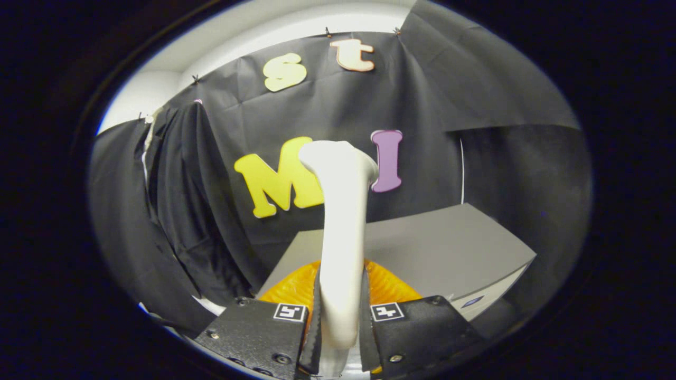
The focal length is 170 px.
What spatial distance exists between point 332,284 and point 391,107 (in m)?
0.704

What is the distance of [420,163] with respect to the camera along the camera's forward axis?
25.99 inches

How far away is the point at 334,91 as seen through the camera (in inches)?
22.33

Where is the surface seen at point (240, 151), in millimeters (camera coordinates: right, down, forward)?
(-439, -201, 611)

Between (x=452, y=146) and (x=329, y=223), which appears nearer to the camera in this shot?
(x=329, y=223)

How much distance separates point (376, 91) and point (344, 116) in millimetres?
190

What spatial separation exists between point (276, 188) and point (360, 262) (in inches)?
24.31

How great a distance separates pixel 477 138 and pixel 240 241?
80.0 cm

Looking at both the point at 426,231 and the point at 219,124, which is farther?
the point at 219,124

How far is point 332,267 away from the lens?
0.107 metres

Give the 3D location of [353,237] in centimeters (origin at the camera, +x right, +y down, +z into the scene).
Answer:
(0.8, 3.8, 12.1)

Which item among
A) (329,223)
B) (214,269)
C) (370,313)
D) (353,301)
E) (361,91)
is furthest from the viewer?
(361,91)

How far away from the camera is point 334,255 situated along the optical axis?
0.113 m

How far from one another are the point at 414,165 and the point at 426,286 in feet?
1.909

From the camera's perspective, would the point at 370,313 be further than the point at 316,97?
No

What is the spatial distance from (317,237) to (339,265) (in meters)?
0.357

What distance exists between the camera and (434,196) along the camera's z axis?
2.276 feet

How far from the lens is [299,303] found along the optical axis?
7.2cm

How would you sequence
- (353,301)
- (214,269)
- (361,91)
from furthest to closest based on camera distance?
(361,91)
(214,269)
(353,301)

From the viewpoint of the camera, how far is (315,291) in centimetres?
8.7

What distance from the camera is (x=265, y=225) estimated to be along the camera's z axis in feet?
2.278

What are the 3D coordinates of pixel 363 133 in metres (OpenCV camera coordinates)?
(0.081, -0.267, 0.626)

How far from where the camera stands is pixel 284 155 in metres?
0.628
